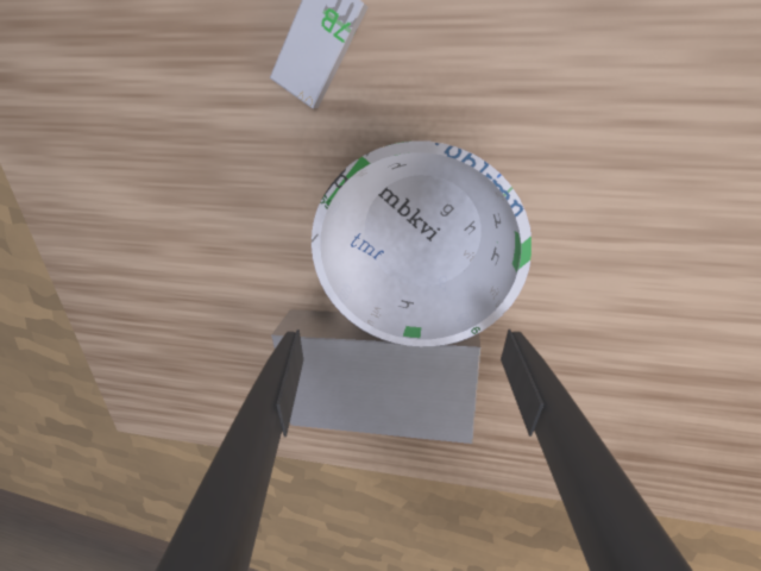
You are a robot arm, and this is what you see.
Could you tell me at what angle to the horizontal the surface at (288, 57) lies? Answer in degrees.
approximately 0 deg
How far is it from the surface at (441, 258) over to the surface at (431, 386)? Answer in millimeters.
approximately 79 millimeters
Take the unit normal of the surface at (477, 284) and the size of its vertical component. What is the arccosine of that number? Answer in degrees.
approximately 56 deg
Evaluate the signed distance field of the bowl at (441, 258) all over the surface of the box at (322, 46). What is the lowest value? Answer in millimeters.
approximately 40 millimeters
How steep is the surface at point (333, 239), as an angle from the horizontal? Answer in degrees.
approximately 70 deg
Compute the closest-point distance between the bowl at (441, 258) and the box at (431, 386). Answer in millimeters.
approximately 5 millimeters
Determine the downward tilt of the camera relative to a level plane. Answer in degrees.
approximately 61 deg
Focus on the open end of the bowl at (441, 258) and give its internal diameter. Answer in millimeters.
approximately 99 millimeters
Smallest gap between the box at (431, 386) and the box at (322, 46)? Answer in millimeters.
approximately 126 millimeters
